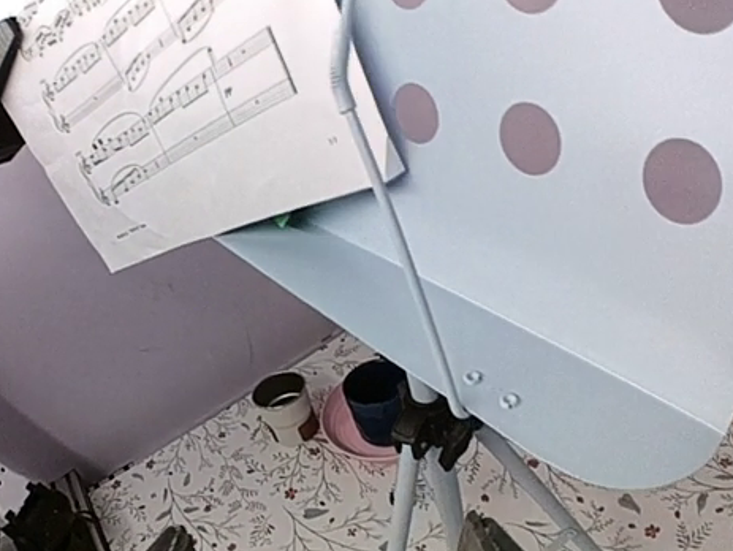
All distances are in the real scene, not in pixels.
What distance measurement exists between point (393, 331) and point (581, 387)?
62 millimetres

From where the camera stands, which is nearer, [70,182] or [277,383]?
[70,182]

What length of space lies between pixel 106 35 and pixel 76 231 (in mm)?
576

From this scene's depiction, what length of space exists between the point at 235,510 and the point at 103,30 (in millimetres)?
608

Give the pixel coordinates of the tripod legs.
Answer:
(402, 529)

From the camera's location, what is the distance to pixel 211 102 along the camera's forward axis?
0.646ft

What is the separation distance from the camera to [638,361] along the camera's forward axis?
13.1 centimetres

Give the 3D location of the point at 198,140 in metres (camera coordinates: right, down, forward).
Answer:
(-0.069, -0.056, 0.210)

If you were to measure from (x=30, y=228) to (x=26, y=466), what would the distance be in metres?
0.388

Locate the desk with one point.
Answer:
(572,211)

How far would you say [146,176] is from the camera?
0.239 m

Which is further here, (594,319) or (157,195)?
(157,195)

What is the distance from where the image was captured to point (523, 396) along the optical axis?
140 mm

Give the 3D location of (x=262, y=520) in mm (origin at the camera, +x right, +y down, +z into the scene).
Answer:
(-127, 307, 621)

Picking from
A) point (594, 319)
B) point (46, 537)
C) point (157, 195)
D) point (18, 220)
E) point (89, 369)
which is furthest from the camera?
point (89, 369)

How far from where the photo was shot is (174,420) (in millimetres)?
868

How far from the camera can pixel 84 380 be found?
750 mm

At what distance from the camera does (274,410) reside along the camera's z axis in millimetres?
687

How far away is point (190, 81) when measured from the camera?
19.6 centimetres
